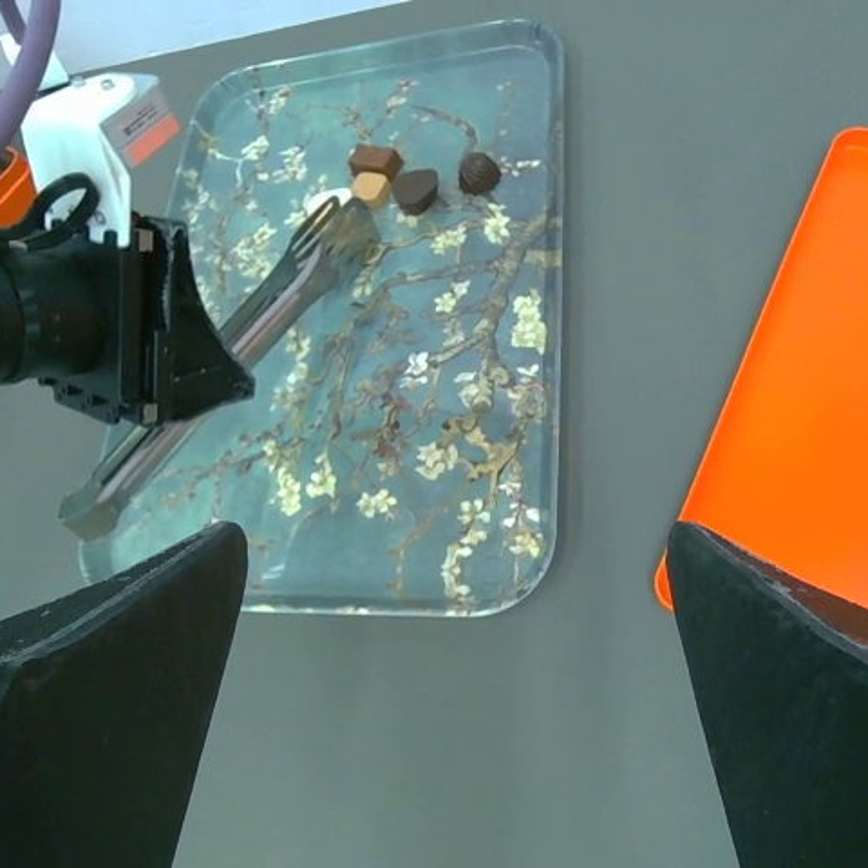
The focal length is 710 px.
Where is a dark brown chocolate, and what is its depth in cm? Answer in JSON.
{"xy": [369, 158], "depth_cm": 51.4}
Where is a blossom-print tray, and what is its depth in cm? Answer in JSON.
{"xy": [386, 471], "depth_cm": 43.3}
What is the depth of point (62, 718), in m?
0.081
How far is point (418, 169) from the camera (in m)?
0.518
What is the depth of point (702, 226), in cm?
44.6
